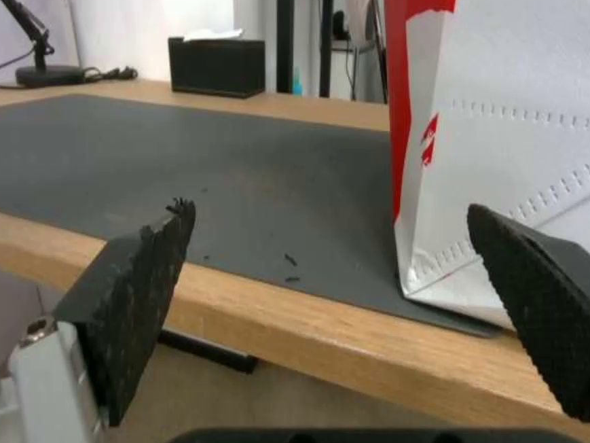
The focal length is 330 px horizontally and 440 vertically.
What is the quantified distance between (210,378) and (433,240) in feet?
4.111

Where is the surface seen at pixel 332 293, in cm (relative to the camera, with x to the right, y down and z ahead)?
(2.7, 3.9, 23.8)

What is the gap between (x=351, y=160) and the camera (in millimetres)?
459

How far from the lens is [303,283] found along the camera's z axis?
247mm

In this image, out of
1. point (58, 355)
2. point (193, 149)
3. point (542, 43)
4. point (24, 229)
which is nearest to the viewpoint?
point (58, 355)

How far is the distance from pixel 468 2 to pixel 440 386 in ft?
0.532

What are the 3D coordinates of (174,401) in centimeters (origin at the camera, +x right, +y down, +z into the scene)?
(-44.5, 49.9, 122.8)

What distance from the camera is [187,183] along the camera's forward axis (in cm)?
39.0

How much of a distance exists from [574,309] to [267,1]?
110.6 centimetres

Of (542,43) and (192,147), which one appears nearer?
(542,43)

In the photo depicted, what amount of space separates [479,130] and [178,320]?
224 mm

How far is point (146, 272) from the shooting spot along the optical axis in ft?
0.333

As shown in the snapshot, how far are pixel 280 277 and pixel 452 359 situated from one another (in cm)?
12.5

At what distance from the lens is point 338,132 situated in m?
0.574

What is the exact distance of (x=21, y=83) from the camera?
0.836 meters

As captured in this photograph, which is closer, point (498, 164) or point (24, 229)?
point (498, 164)

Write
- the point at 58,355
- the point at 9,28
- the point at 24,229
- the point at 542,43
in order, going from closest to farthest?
1. the point at 58,355
2. the point at 542,43
3. the point at 24,229
4. the point at 9,28

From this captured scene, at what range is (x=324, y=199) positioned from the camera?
1.177 ft

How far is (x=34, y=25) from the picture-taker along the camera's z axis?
2.746 feet

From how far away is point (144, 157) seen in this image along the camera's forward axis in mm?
461

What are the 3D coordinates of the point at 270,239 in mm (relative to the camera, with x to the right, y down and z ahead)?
(-22, 12, 294)

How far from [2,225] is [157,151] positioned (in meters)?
0.193

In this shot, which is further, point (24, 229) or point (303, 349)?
point (24, 229)
